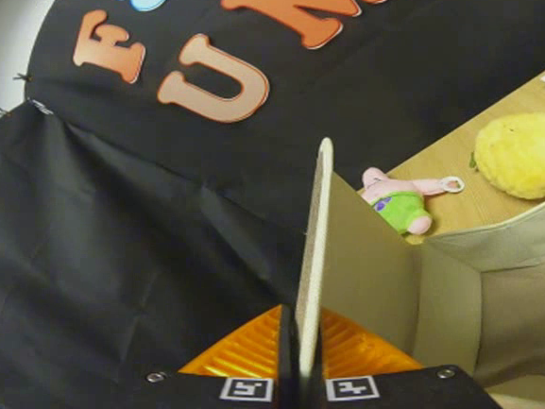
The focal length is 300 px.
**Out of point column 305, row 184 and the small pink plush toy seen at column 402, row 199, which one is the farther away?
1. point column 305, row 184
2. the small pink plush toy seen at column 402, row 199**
1

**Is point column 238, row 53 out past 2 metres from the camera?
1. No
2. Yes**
1

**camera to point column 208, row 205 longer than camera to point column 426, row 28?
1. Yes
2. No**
1

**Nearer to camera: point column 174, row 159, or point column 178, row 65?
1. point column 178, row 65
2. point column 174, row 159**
1

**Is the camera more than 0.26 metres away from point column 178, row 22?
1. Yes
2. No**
1

